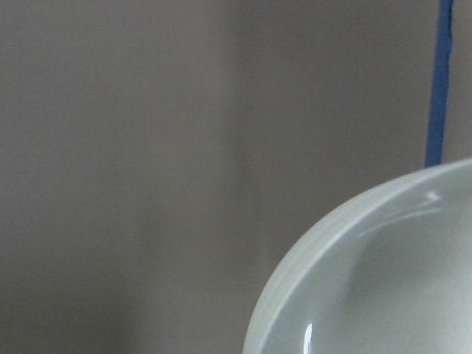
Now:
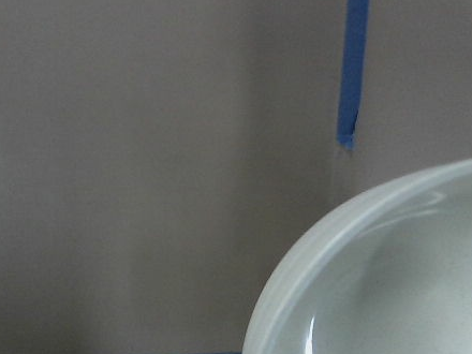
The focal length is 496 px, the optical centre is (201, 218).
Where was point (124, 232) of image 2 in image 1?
[245, 304]
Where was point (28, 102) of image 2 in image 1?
[173, 208]
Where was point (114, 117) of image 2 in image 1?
[237, 215]
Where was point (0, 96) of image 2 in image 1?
[152, 204]
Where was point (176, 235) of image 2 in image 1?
hidden
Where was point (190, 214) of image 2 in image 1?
hidden
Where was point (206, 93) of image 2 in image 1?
[308, 192]
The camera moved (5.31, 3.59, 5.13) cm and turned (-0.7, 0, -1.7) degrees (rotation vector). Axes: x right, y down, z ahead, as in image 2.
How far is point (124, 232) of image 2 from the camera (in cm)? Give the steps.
In image 1: (245, 304)
Lens distortion: small
Without the rotation = (245, 304) rotated by (0.7, 0, 1.7) degrees = (242, 299)
Parallax in x = 242 - 124 = 118 px
Pixels from centre = 242 - 201 = 41 px
Depth = (focal length * move right - pixels from centre * move ahead) / parallax = (496 * 5.31 - 41 * 5.13) / 118 = (2633.76 - 210.33) / 118 = 2423.43 / 118 = 20.5 cm
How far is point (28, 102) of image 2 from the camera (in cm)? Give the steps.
In image 1: (173, 208)
Lens distortion: small
Without the rotation = (173, 208) rotated by (0.7, 0, 1.7) degrees = (173, 201)
Parallax in x = 173 - 28 = 145 px
Pixels from centre = 173 - 201 = -28 px
Depth = (focal length * move right - pixels from centre * move ahead) / parallax = (496 * 5.31 - (-28) * 5.13) / 145 = (2633.76 - (-143.64)) / 145 = 2777.4 / 145 = 19.2 cm
